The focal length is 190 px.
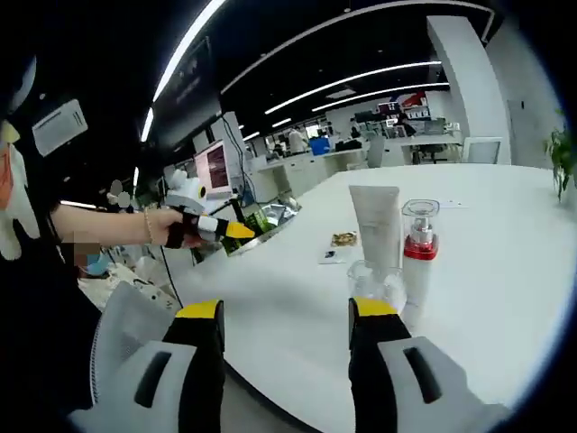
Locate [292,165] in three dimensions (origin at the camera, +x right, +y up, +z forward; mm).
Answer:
(117, 875, 3131)

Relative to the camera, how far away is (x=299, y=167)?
3.03 metres

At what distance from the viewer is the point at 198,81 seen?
0.53 meters

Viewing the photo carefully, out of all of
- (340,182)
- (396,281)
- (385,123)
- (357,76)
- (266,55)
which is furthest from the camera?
(385,123)

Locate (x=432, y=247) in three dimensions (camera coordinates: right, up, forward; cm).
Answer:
(14.3, -2.9, 14.4)

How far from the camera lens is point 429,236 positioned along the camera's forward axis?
14.5 centimetres

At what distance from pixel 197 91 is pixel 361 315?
80.0 cm

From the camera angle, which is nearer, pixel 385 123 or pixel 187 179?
pixel 187 179

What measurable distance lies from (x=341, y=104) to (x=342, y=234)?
5.76m

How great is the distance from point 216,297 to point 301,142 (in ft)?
15.96

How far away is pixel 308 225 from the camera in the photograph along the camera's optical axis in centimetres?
61.3

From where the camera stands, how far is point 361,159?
2.70 metres

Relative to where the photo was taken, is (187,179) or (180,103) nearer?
(187,179)

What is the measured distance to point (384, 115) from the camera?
160.98 inches

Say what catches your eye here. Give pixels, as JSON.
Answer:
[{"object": "clear-capped bottle", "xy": [419, 269]}]

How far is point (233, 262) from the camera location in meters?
0.54

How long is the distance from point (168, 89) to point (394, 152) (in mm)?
2295

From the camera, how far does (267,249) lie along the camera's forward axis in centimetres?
54.7
